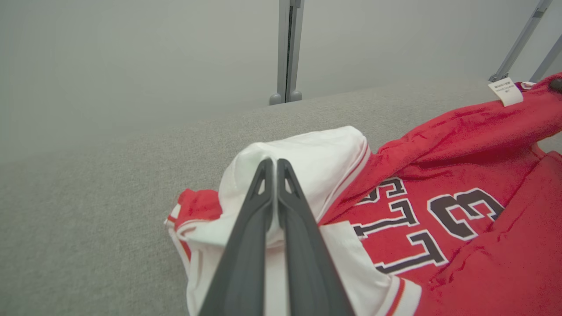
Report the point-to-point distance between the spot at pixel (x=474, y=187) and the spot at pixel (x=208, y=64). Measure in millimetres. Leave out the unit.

578

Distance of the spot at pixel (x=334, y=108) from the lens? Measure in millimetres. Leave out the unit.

363

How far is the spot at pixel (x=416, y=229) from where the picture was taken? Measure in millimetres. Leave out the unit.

185

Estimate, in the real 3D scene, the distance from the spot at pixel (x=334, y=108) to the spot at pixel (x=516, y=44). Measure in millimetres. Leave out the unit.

1092

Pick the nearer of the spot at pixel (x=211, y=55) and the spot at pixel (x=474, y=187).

spot at pixel (x=474, y=187)

